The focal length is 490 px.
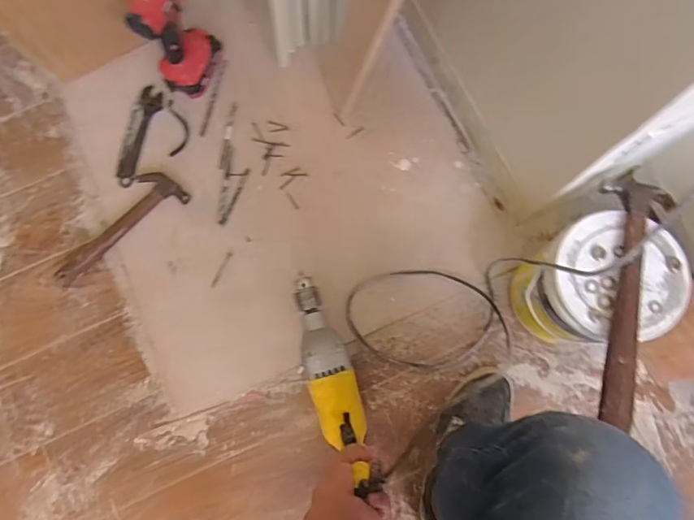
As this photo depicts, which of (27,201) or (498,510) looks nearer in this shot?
(498,510)

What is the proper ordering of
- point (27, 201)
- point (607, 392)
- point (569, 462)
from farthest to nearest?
point (27, 201), point (607, 392), point (569, 462)

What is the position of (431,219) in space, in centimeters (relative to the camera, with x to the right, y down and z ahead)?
(14.9, -7.1, 86.9)

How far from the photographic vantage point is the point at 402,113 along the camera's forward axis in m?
0.901

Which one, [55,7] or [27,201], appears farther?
[27,201]

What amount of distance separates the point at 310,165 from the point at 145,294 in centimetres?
36.5

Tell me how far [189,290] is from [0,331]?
1.105ft

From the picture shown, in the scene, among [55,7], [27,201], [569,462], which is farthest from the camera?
[27,201]

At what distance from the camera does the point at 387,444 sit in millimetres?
802

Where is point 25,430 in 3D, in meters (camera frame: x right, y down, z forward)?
(-0.531, 0.281, 0.812)

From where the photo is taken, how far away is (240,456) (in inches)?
31.65

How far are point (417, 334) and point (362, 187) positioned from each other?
0.913ft

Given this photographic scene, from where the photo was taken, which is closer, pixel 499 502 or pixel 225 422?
pixel 499 502

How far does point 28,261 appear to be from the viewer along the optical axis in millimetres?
869

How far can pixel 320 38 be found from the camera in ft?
3.043

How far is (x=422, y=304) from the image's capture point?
0.838 meters

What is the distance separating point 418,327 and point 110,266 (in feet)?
1.814

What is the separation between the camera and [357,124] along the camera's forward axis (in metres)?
0.903

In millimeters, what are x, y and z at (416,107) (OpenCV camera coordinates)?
(128, -280, 902)

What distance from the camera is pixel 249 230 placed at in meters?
0.867

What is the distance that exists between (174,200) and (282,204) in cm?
19.0

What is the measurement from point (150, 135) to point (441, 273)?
0.579m

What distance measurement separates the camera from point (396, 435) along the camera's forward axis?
80.5cm
